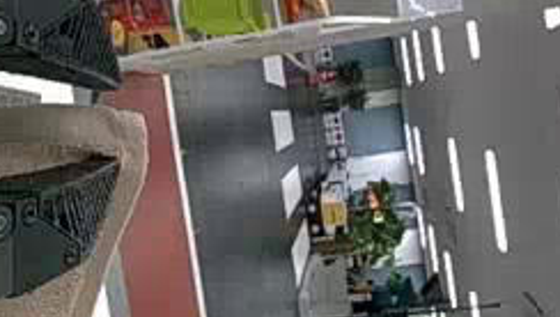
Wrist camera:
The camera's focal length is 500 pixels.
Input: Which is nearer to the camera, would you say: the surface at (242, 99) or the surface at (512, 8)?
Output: the surface at (512, 8)
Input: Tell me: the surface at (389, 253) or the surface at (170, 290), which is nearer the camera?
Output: the surface at (170, 290)
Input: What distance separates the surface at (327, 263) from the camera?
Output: 9.05 m
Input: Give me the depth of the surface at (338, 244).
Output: 8.68 m
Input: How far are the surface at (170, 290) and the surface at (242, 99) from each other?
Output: 2.68 m
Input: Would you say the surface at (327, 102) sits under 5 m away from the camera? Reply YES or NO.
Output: NO
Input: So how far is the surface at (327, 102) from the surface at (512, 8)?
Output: 7.07 m
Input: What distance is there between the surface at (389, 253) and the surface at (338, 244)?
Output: 0.90 m
